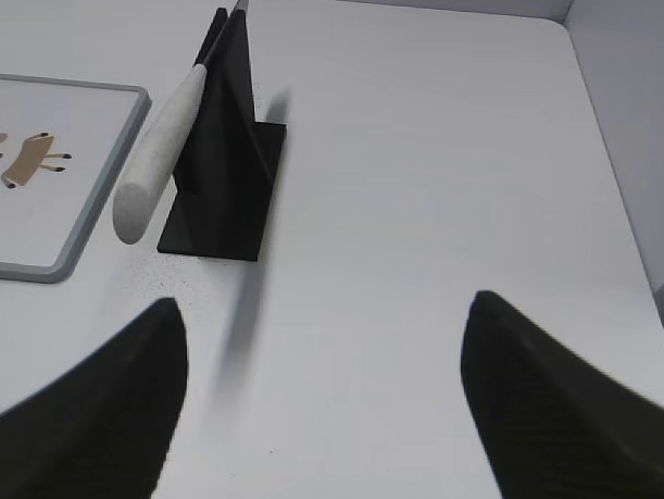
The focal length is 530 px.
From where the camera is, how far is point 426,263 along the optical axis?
1.404 feet

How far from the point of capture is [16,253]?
1.345ft

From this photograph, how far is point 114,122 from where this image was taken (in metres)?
0.498

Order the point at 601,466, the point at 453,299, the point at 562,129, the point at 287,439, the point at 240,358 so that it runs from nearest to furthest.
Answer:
the point at 601,466 < the point at 287,439 < the point at 240,358 < the point at 453,299 < the point at 562,129

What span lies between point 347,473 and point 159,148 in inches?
8.77

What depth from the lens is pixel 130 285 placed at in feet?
1.329

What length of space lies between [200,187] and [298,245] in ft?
0.342

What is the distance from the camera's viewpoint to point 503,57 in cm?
59.1

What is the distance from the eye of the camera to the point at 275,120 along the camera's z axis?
517 mm

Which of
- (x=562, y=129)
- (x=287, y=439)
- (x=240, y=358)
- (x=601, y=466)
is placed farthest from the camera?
(x=562, y=129)

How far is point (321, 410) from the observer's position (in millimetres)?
358

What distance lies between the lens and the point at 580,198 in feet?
1.554

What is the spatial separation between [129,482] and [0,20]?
0.662 metres

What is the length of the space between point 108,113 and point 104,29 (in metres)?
0.142

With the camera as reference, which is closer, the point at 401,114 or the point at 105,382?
the point at 105,382

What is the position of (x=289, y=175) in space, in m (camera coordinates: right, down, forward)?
(-0.038, -0.066, 0.476)

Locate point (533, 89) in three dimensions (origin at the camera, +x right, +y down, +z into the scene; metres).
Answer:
(0.213, -0.169, 0.560)

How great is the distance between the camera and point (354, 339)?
38.7 cm

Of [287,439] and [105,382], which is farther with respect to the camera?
[287,439]

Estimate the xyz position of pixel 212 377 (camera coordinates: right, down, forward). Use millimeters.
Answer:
(-81, 87, 367)

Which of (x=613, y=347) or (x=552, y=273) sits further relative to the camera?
(x=552, y=273)

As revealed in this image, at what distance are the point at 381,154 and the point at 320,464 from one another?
277mm

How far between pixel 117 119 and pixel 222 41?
181 mm
